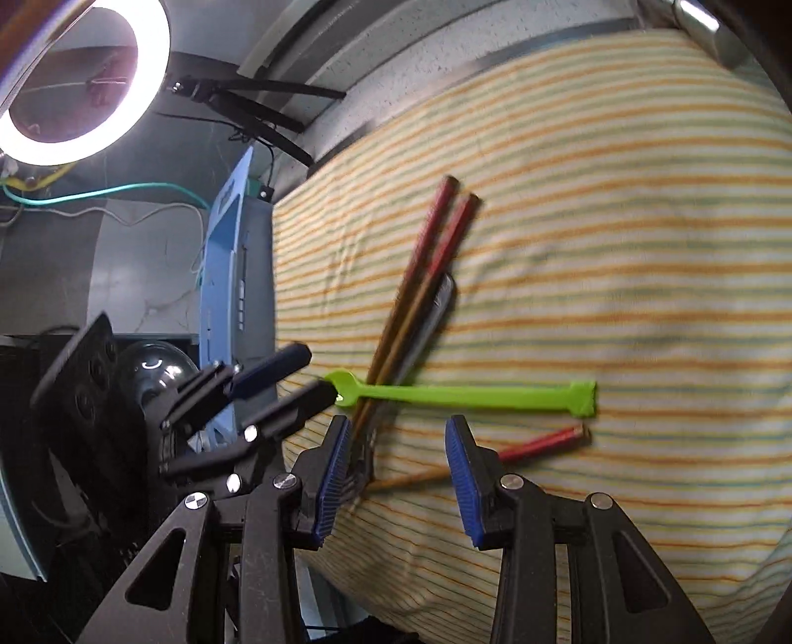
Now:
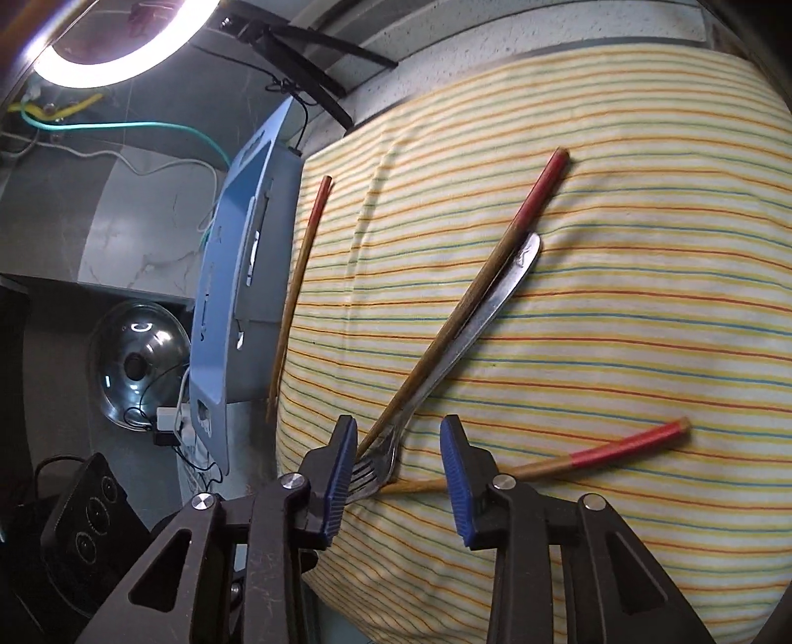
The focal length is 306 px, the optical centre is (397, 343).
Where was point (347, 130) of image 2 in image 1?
[308, 168]
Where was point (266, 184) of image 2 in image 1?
[242, 236]
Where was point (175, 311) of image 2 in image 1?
[182, 345]
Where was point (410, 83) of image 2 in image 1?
[357, 115]
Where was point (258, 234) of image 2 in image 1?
[242, 282]
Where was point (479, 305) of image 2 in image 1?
[412, 342]
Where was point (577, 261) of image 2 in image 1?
[482, 298]
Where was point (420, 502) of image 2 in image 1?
[393, 496]
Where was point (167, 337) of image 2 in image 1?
[177, 371]
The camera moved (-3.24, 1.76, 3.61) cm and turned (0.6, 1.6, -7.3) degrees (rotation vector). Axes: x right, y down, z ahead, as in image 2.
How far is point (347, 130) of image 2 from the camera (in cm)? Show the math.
In image 1: (308, 168)
Lens distortion: too large to triangulate
Depth by eye ≈ 29.1 cm
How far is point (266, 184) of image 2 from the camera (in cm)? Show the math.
In image 1: (242, 236)
Lens distortion: too large to triangulate
Depth by eye ≈ 22.8 cm
